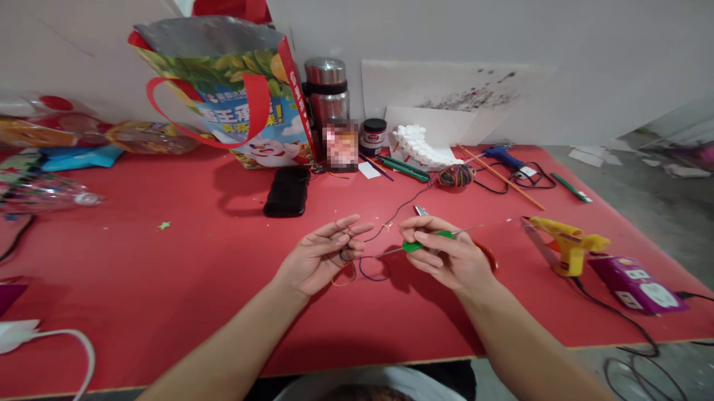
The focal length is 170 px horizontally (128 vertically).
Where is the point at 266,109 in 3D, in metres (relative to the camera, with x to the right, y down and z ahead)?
(-0.114, -0.148, 0.212)

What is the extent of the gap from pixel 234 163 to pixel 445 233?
525 mm

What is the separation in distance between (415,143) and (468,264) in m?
0.355

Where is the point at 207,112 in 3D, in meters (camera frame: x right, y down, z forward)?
(-0.223, -0.173, 0.256)

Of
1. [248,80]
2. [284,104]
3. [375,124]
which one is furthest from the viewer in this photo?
[375,124]

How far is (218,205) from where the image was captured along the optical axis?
362 mm

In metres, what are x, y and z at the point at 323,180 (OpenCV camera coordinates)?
(-0.091, -0.068, 0.427)

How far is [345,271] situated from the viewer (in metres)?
0.295

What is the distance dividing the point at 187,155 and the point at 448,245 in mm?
641

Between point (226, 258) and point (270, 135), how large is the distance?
11.36 inches

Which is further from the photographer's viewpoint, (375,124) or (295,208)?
(375,124)

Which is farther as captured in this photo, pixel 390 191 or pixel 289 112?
pixel 390 191

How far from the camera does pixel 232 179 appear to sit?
0.418 metres

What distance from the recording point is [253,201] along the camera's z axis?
14.86 inches

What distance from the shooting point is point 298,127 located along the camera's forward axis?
1.058ft

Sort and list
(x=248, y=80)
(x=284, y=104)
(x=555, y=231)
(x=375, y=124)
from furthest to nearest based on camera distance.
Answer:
(x=375, y=124) → (x=555, y=231) → (x=284, y=104) → (x=248, y=80)

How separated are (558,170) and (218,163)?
0.909 m

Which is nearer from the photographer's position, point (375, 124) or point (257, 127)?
point (257, 127)

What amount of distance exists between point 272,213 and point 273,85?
0.903 feet

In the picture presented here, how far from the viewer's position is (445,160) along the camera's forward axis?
435mm

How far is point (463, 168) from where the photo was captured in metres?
0.378

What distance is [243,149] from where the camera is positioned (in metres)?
0.349

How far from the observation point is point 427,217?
22.6 centimetres
